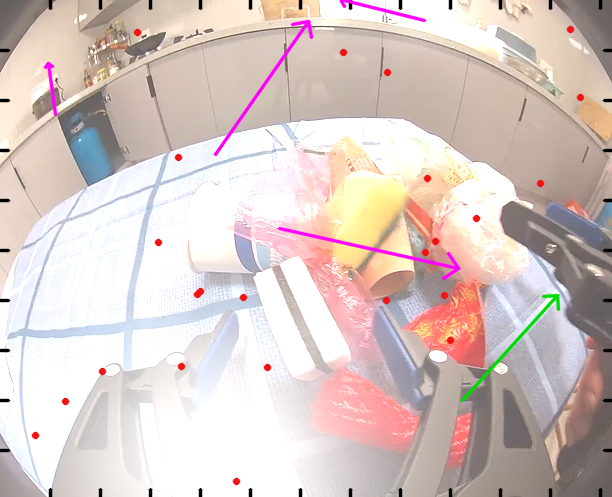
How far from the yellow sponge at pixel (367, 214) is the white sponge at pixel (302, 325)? 3 in
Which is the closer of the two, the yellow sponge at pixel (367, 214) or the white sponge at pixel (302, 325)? the white sponge
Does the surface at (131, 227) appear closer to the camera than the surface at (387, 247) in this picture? no
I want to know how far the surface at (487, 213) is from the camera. 4 in
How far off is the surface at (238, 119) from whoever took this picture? 43 in
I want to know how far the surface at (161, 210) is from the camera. 9 in
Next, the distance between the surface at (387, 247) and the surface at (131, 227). 11 in
